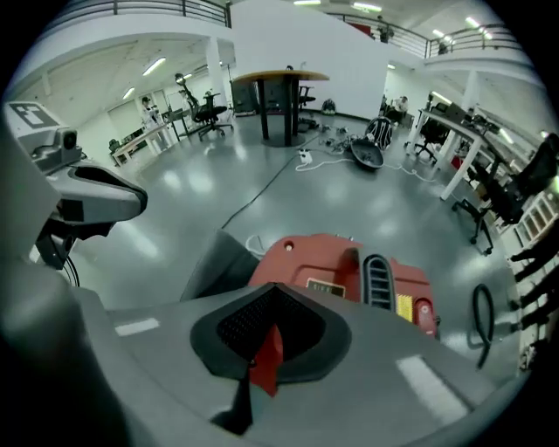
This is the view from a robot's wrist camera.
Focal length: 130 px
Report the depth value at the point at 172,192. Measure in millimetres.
957 millimetres.
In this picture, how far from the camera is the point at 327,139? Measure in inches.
58.9 inches.
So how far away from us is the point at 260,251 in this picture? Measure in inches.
24.3 inches.
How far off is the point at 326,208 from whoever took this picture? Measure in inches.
29.8 inches.
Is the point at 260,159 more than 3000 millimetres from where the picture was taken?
No.
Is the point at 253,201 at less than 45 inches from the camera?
Yes.
